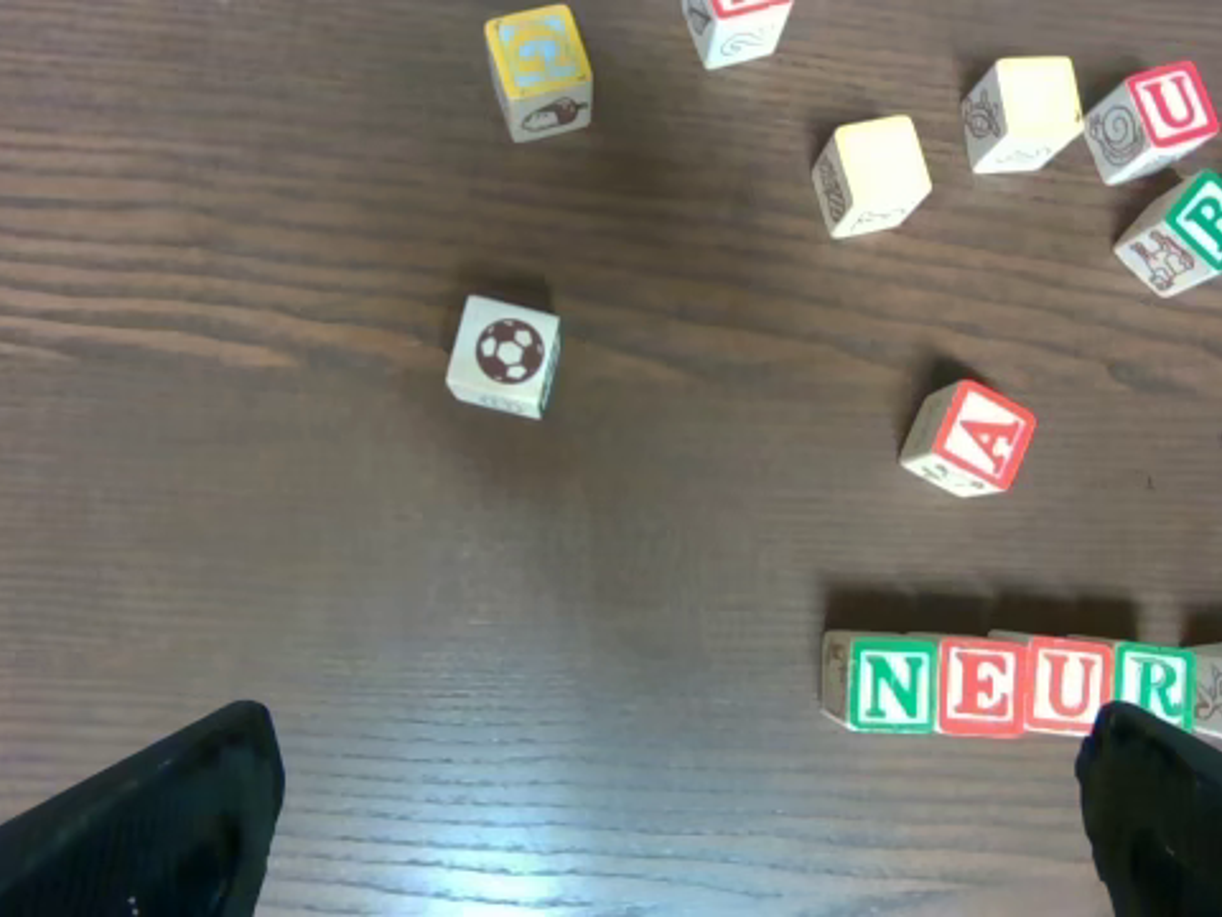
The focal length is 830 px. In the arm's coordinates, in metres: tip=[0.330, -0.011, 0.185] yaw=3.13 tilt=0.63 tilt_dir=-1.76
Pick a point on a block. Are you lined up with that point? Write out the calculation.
Block: pixel (533, 39)
Going straight down, the gripper lands at: (594, 647)
Offset right in the image ≈ -0.028 m
Offset up in the image ≈ 0.202 m
Image right, in the arm's axes = (cos(yaw), sin(yaw)) = (cos(3.13), sin(3.13)) = (-1.000, 0.012)
Image up, in the arm's axes = (-sin(yaw), cos(yaw)) = (-0.012, -1.000)
Move = offset right × image right + offset up × image up = -0.028 × (-1.000, 0.012) + 0.202 × (-0.012, -1.000) = (0.026, -0.202) m
Target = tip + move = (0.330, -0.011) + (0.026, -0.202) = (0.356, -0.213) m
Length of the move = √(0.026² + (-0.202)²) = 0.204 m
Lined up (within 0.02 m)? 0.204 ≥ 0.02, so no
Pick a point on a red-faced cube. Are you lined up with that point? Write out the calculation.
Red-faced cube: pixel (981, 663)
Going straight down, the gripper lands at: (594, 647)
Offset right in the image ≈ 0.125 m
Offset up in the image ≈ -0.003 m
Image right, in the arm's axes = (cos(yaw), sin(yaw)) = (cos(3.13), sin(3.13)) = (-1.000, 0.012)
Image up, in the arm's axes = (-sin(yaw), cos(yaw)) = (-0.012, -1.000)
Move = offset right × image right + offset up × image up = 0.125 × (-1.000, 0.012) + (-0.003) × (-0.012, -1.000) = (-0.125, 0.005) m
Target = tip + move = (0.330, -0.011) + (-0.125, 0.005) = (0.205, -0.006) m
Length of the move = √((-0.125)² + 0.005²) = 0.125 m
Lined up (within 0.02 m)? 0.125 ≥ 0.02, so no
